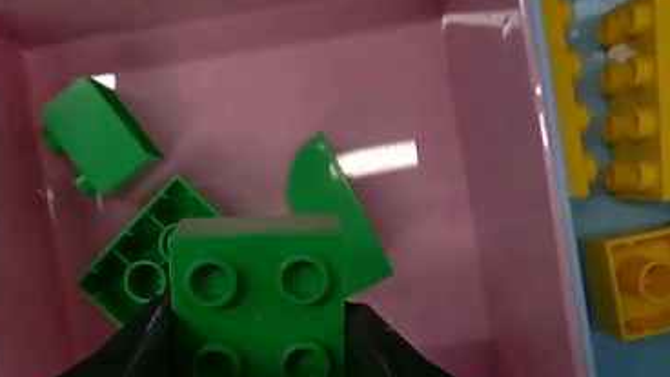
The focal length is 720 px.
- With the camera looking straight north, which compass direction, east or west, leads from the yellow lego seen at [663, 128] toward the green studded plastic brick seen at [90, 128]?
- West.
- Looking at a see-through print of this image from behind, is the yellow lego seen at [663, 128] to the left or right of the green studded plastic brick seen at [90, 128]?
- Left.
